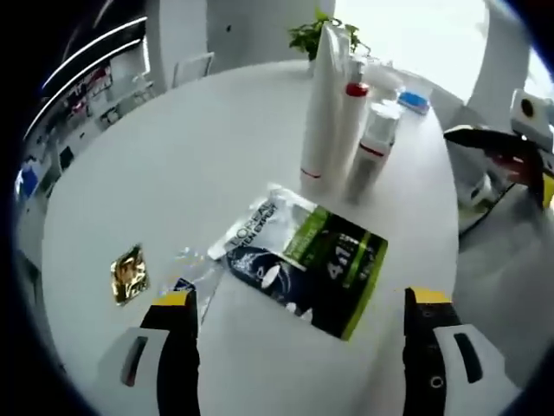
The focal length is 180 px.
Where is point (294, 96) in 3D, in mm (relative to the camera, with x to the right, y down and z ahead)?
(-1, -345, 466)

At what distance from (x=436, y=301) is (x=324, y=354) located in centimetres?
10.9

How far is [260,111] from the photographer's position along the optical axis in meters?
0.38

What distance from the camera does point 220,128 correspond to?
12.77 inches

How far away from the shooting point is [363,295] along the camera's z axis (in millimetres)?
157

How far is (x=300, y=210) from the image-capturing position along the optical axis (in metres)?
0.21

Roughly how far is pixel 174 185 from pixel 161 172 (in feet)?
0.19

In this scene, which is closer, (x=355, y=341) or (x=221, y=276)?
(x=355, y=341)

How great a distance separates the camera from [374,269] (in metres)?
0.17

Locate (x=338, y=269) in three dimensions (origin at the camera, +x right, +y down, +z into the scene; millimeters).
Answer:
(43, 56, 171)

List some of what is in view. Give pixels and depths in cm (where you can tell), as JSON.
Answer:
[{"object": "potted plant", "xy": [320, 26]}, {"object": "small white bottle", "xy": [371, 147], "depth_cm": 15.5}, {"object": "clear wrapper", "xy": [190, 268]}, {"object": "round white table", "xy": [156, 165], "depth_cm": 25.3}, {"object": "red-capped pump bottle", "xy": [351, 121], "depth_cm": 17.6}, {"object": "small gold packet", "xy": [129, 273]}]

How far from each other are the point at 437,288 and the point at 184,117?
617mm

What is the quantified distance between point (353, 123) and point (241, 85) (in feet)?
1.94

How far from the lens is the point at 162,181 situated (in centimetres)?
23.0

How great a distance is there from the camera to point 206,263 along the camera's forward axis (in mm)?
167

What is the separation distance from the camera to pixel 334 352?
12.6 cm

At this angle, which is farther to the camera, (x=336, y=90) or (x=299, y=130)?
(x=299, y=130)

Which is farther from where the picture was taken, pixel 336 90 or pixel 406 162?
pixel 406 162
